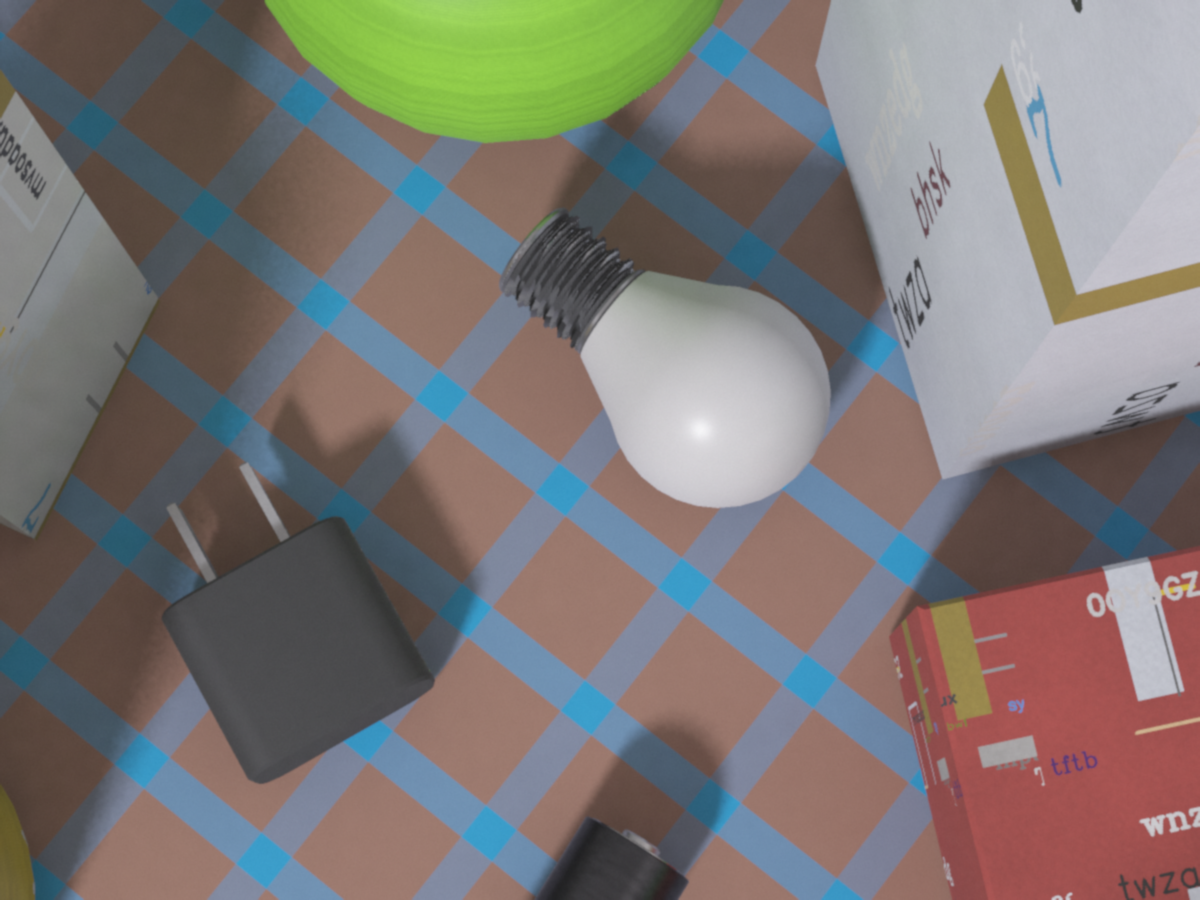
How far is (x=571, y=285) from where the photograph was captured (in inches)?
14.10

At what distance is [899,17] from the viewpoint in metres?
0.32

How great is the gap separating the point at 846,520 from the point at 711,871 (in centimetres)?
5.9

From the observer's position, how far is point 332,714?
1.143 feet

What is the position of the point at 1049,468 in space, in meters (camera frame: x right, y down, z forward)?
(0.072, 0.003, 0.375)

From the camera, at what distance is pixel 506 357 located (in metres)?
0.38

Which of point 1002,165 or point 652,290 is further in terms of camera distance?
point 652,290

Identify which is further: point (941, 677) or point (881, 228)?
point (881, 228)

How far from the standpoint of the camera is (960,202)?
31.2 centimetres

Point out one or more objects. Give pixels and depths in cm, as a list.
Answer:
- bulb (680,366): 34.4 cm

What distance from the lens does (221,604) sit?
1.154 feet

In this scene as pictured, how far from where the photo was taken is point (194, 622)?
0.35 metres

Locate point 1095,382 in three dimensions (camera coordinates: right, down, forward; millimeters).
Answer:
(69, -9, 326)

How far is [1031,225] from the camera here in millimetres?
279

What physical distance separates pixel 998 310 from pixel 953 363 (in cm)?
3.6

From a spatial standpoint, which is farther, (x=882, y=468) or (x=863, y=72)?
(x=882, y=468)

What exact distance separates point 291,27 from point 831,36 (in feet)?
0.28

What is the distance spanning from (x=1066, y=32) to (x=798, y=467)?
0.12m
